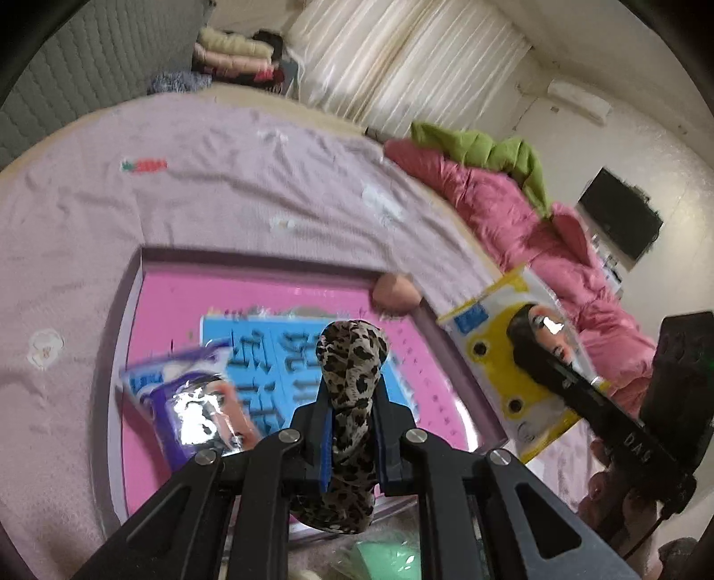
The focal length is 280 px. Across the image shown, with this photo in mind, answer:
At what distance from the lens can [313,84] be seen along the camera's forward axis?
1831 millimetres

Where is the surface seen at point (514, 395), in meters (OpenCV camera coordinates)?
(0.096, 0.049, 0.138)

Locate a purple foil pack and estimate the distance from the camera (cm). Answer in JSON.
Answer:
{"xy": [196, 401], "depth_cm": 11.9}

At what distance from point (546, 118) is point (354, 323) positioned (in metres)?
3.574

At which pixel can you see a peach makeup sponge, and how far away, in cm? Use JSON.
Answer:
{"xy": [395, 292], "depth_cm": 29.2}

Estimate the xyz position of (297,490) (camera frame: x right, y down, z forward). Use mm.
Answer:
(-16, 50, 64)

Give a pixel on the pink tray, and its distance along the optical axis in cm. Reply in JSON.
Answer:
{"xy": [130, 285], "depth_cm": 15.9}

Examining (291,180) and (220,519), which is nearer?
(220,519)

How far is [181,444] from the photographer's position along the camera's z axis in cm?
10.1

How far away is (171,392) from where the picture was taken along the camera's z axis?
11.4 centimetres

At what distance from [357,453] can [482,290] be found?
47.3 centimetres

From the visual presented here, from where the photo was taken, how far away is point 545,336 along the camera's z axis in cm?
13.7

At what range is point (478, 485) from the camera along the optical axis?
6.2cm

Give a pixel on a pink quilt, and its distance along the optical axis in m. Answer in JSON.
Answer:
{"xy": [512, 209], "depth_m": 0.779}

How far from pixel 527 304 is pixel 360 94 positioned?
2731 mm

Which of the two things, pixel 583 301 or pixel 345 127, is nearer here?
pixel 583 301

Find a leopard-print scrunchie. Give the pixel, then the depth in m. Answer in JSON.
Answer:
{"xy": [350, 357], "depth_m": 0.101}

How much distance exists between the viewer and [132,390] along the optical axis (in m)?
0.109

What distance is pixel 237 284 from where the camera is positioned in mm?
235

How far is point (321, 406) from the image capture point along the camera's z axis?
9.3cm

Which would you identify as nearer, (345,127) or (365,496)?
(365,496)

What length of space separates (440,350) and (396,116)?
2.817 metres
